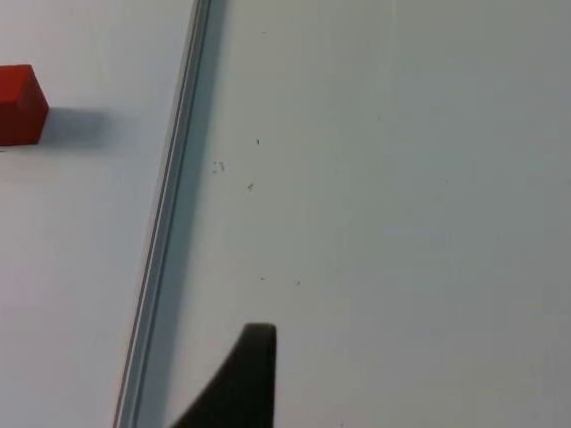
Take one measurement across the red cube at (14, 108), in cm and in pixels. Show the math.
Real span: about 6.8 cm
Edge pixels: (14, 65), (14, 145)
Span in the image = 145 - 65 = 80 px
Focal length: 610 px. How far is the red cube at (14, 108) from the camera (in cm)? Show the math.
Depth = focal length * real span / span in the image = 610 * 6.8 / 80 = 51.9 cm
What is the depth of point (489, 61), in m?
0.60
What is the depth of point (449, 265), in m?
0.45
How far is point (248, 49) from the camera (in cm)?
63.3
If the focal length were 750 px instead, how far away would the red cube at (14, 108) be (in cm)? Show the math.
Depth = focal length * real span / span in the image = 750 * 6.8 / 80 = 63.8 cm
